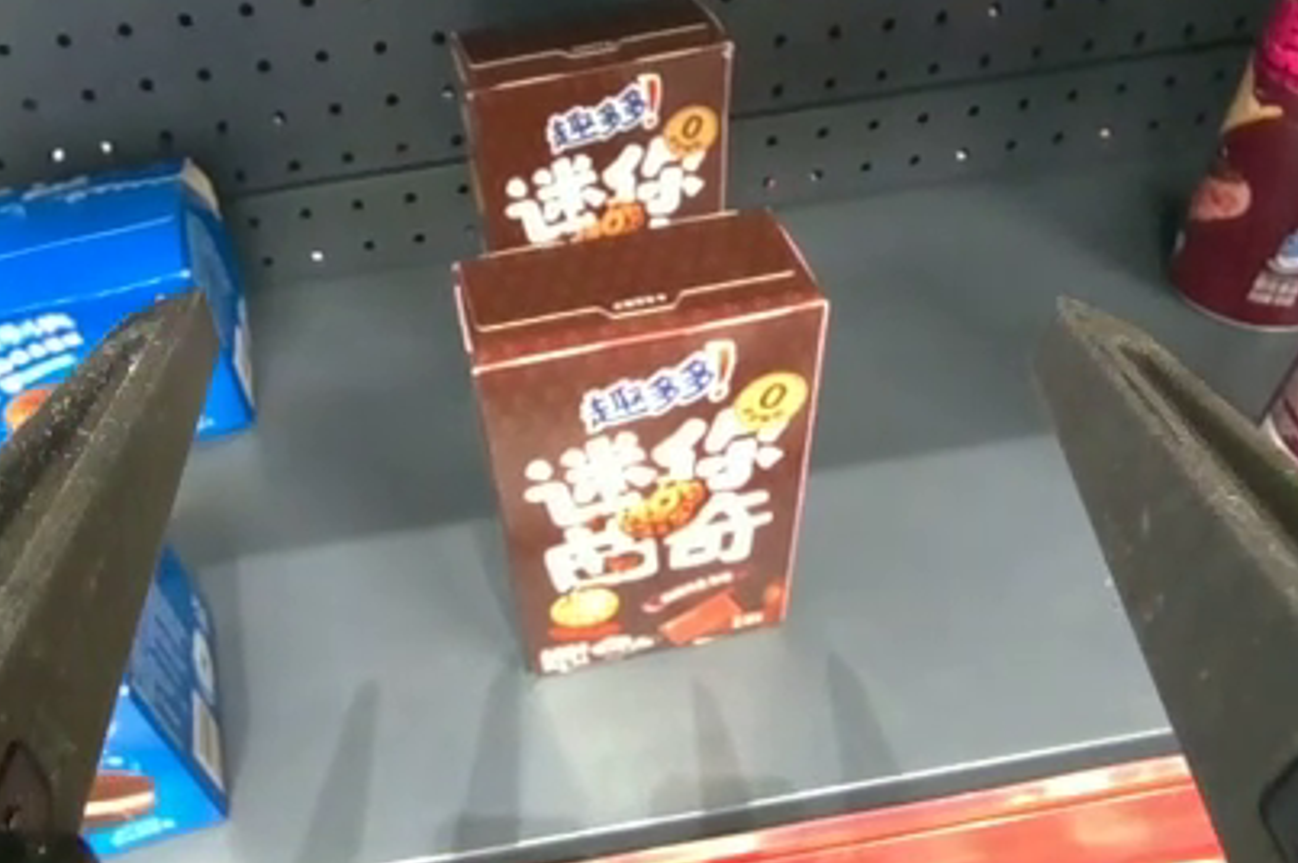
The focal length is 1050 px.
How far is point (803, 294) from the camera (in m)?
0.28
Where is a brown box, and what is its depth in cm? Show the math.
Pixel: (645, 339)
Edges: (493, 469), (812, 407)
Span in pixels = √((812 - 493)² + (469 - 407)²) = 325 px
True span ≈ 9.5 cm
Depth = focal length · true span / span in pixels = 1050 · 9.5 / 325 = 30.7 cm
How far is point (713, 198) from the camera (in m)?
0.45
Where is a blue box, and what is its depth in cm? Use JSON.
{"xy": [49, 259], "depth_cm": 42.3}
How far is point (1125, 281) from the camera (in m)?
0.47
